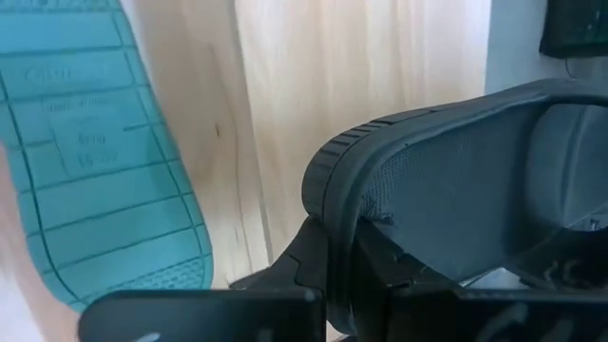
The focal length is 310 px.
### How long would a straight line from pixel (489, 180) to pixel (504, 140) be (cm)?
About 2.5 cm, straight-line.

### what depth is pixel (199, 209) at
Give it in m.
Depth: 0.226 m.

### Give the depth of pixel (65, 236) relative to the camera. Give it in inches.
About 7.5 in.

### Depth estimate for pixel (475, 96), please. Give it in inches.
9.2 in from the camera.

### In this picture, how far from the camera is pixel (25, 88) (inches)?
That's 7.0 in.

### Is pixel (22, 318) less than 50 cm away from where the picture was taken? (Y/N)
Y.

